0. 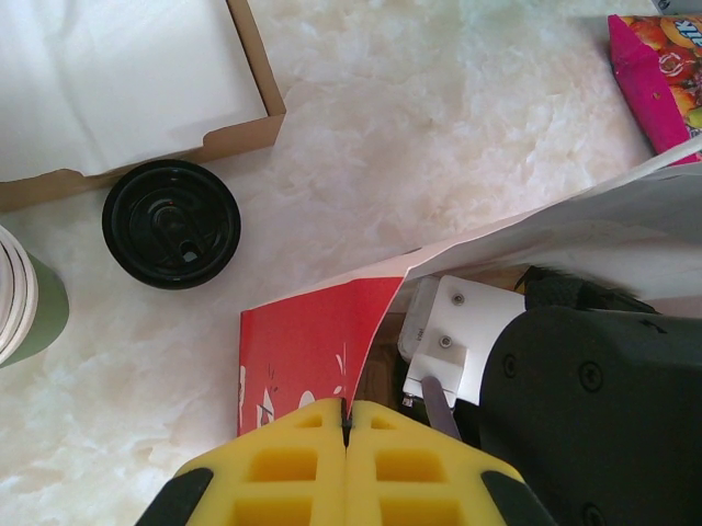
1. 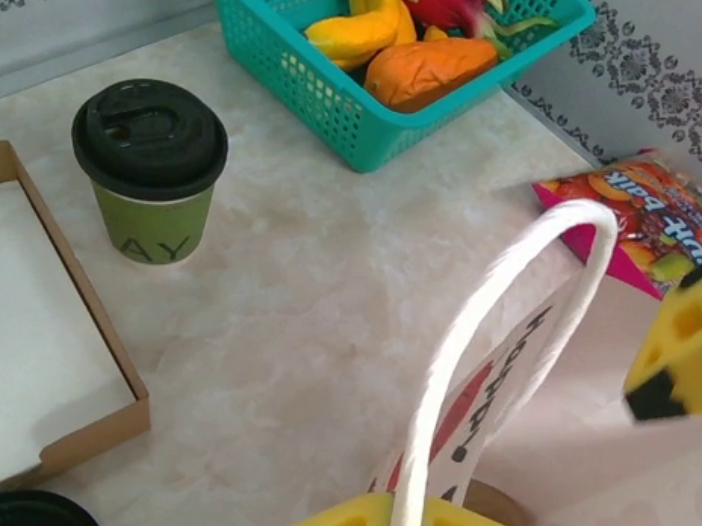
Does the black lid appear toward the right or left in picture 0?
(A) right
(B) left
B
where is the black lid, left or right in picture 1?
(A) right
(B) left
B
